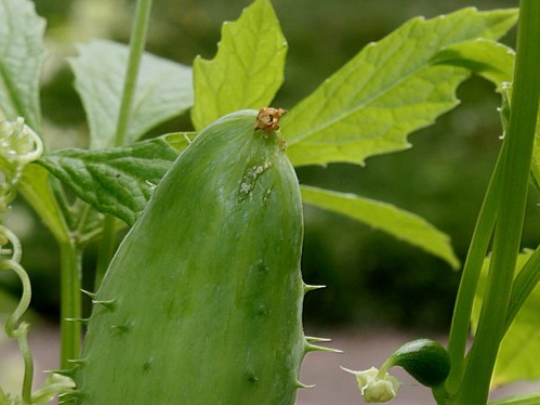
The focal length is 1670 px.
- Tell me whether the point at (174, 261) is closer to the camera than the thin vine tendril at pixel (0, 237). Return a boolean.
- True
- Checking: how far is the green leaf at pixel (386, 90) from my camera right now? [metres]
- Depth: 0.363 meters.
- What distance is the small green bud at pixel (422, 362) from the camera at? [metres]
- Estimated at 0.276 meters.
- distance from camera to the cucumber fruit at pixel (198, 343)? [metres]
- Its depth is about 0.263 meters.
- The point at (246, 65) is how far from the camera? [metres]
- The point at (246, 65) sits about 0.349 meters away.
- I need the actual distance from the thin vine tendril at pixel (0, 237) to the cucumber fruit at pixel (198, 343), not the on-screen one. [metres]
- My estimate is 0.060 meters.
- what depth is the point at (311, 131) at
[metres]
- I'd estimate 0.367 meters.
